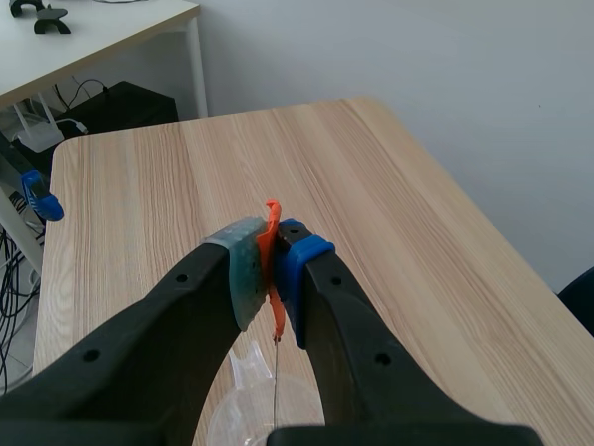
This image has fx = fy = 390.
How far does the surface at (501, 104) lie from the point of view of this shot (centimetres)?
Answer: Seen from the camera, the surface at (501, 104) lies at a depth of 79.7 centimetres.
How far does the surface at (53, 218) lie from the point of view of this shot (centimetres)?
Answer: Seen from the camera, the surface at (53, 218) lies at a depth of 24.2 centimetres.
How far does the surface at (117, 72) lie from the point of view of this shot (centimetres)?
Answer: Seen from the camera, the surface at (117, 72) lies at a depth of 125.5 centimetres.
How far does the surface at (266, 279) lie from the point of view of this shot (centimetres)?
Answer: Seen from the camera, the surface at (266, 279) lies at a depth of 12.2 centimetres.
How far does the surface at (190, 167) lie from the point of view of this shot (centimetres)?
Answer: Seen from the camera, the surface at (190, 167) lies at a depth of 61.0 centimetres.
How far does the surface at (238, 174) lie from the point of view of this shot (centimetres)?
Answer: Seen from the camera, the surface at (238, 174) lies at a depth of 60.4 centimetres.
